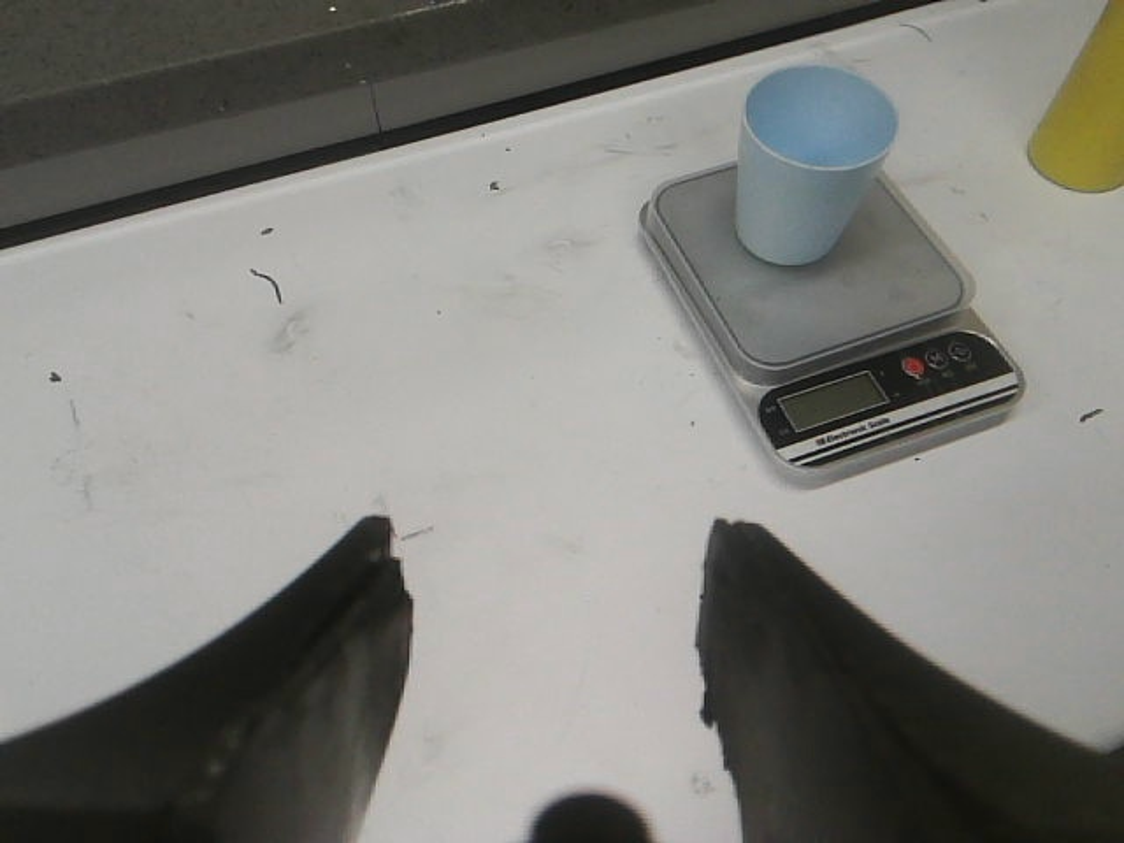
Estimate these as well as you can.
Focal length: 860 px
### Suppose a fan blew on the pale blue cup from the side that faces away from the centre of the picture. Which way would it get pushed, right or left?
left

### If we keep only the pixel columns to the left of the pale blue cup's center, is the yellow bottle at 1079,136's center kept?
no

